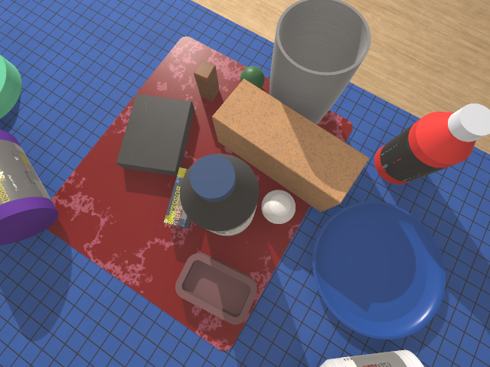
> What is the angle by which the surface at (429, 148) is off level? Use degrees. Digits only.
57
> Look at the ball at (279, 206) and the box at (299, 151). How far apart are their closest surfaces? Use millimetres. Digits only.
9
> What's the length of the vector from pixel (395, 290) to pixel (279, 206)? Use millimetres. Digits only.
167
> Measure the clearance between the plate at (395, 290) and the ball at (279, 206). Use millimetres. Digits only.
37
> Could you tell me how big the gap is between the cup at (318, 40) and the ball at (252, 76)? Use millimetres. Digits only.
12
